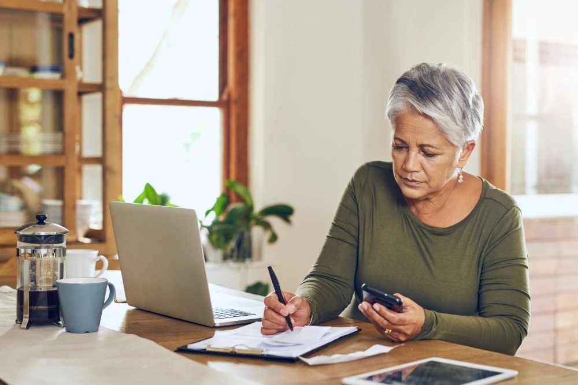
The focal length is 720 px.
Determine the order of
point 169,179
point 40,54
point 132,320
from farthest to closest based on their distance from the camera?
point 169,179
point 40,54
point 132,320

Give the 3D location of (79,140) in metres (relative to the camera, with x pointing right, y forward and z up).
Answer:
(-0.92, 3.18, 0.23)

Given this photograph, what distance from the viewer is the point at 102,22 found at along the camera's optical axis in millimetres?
3166

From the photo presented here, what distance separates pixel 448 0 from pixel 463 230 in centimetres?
199

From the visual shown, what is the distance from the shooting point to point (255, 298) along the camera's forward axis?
197cm

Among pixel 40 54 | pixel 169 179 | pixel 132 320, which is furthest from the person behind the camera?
pixel 169 179

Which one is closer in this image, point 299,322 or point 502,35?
point 299,322

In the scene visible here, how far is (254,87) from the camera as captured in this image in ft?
12.6

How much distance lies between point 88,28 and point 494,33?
1895 millimetres

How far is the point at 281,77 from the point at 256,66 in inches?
5.6

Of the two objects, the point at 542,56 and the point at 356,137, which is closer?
the point at 542,56

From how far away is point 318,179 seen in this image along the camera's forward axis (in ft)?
12.8

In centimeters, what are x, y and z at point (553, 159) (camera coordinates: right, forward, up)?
(126, 344, 16)

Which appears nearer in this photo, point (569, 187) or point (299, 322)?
point (299, 322)

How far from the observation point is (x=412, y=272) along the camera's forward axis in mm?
1953

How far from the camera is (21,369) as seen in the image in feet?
3.94

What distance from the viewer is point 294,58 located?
3.81 metres

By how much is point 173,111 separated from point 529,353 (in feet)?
7.08

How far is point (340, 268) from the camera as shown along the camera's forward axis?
6.49ft

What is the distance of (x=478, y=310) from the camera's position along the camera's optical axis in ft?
6.16

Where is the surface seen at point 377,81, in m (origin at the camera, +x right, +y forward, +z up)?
(0.49, 3.98, 0.61)

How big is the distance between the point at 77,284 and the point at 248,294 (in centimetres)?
70

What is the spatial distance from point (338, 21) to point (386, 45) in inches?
11.4
